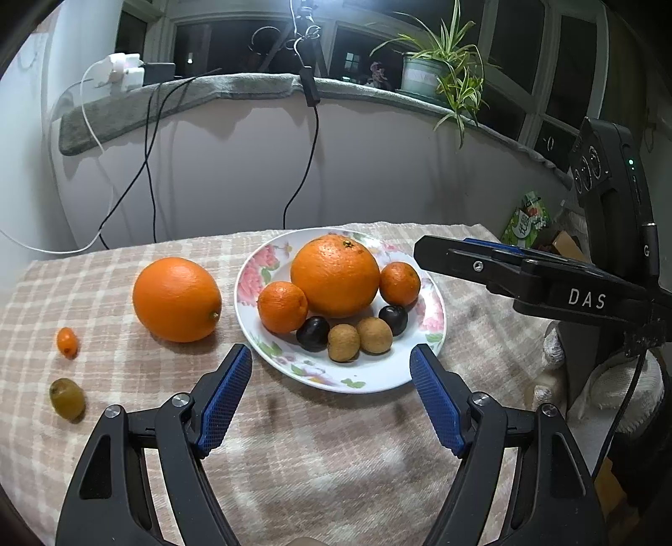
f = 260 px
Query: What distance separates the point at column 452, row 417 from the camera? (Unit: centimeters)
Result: About 6.8 cm
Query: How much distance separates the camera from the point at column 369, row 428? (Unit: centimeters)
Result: About 15.7 cm
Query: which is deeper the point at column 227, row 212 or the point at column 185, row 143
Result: The point at column 227, row 212
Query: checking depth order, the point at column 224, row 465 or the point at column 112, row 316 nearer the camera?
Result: The point at column 224, row 465
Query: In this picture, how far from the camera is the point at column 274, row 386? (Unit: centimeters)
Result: About 17.4 cm
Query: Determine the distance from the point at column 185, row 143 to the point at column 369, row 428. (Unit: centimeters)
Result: About 44.4 cm
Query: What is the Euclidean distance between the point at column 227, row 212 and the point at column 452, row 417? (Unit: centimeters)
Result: About 46.2 cm
